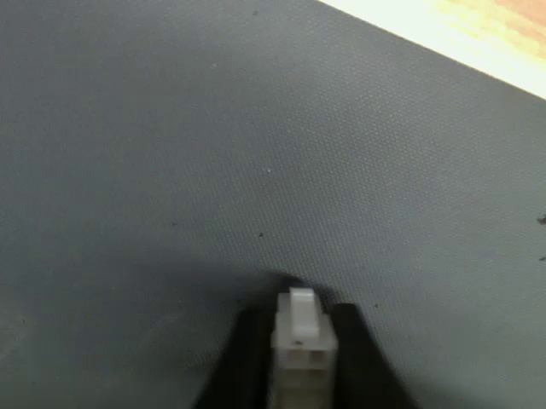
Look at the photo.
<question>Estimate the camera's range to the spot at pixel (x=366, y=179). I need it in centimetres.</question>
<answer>12.5 centimetres</answer>
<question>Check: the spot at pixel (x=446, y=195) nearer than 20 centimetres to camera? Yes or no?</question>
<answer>yes</answer>
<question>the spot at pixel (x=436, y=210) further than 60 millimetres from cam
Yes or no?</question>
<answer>yes</answer>
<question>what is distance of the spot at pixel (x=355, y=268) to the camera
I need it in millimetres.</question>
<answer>131 millimetres</answer>
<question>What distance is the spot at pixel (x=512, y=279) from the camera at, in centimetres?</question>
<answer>13.3 centimetres</answer>
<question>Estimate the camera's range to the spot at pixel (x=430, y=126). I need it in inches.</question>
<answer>4.8 inches</answer>
